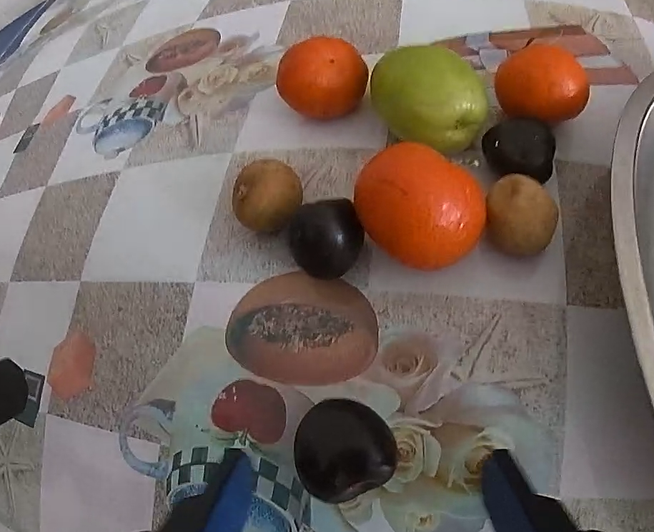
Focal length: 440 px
Q: please estimate depth for the surface at (x=205, y=439)
A: 0.134 metres.
Q: Looking at this photo, is the surface at (x=362, y=161) or the surface at (x=503, y=359) farther from where the picture was taken?
A: The surface at (x=362, y=161).
Q: Is it the surface at (x=319, y=309) or the surface at (x=469, y=18) that's farther from the camera?
A: The surface at (x=469, y=18).
Q: depth of the surface at (x=95, y=241)
A: 0.188 metres.
